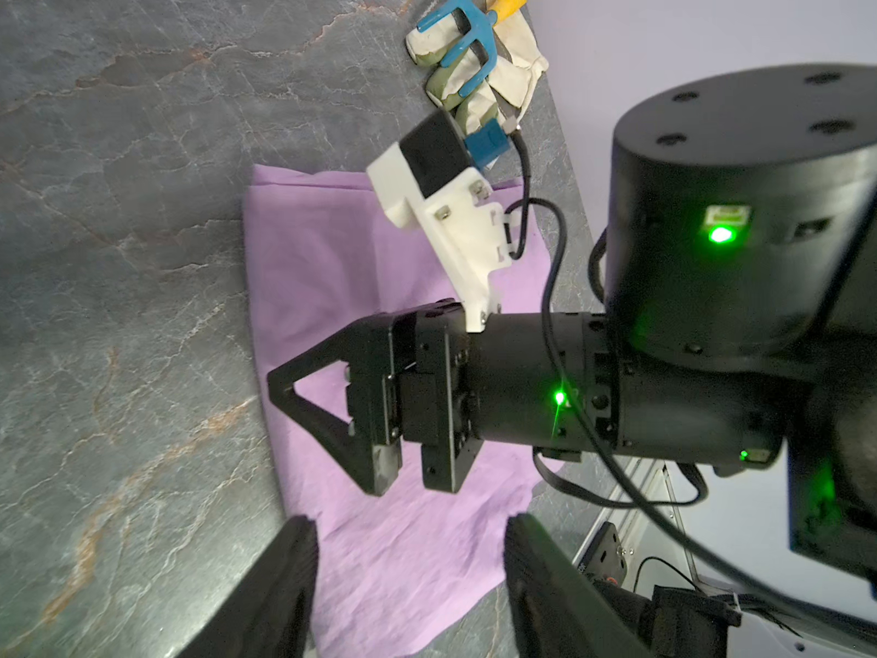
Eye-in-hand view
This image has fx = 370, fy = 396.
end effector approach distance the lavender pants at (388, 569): 3.8 inches.
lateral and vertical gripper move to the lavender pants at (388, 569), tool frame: 0.4 inches to the left / 6.8 inches down.
